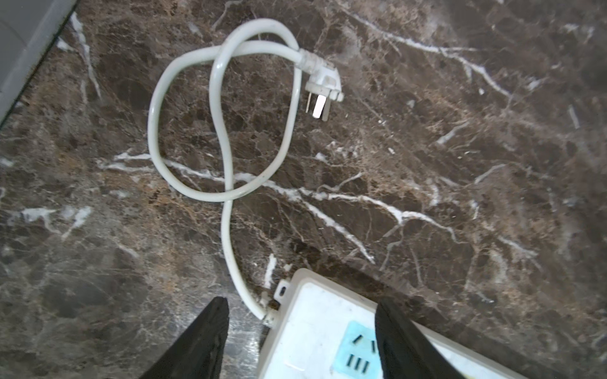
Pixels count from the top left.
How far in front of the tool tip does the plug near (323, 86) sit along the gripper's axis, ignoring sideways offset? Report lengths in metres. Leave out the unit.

0.118

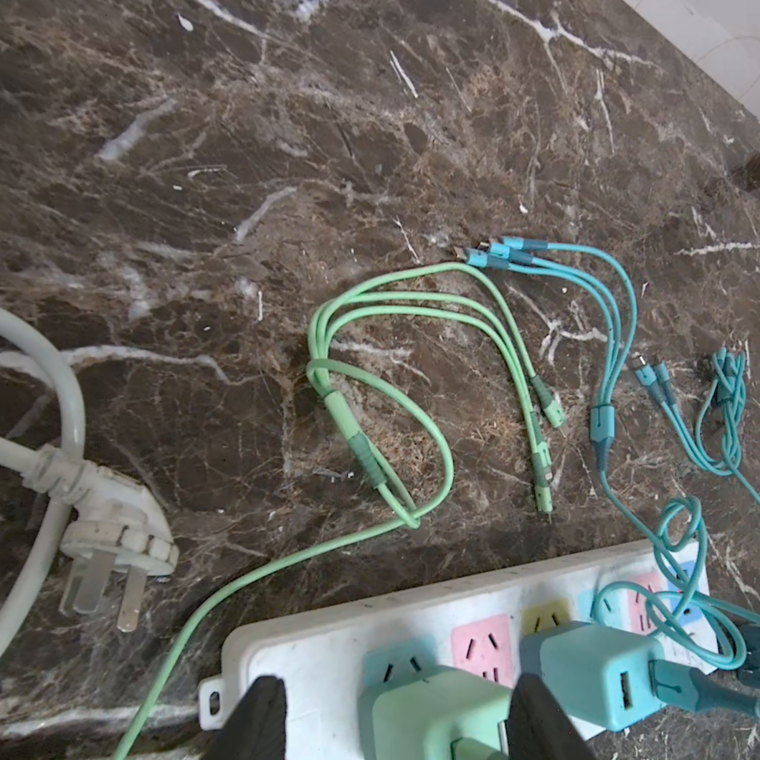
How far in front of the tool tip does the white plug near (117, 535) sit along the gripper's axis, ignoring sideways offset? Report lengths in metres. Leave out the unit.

0.051

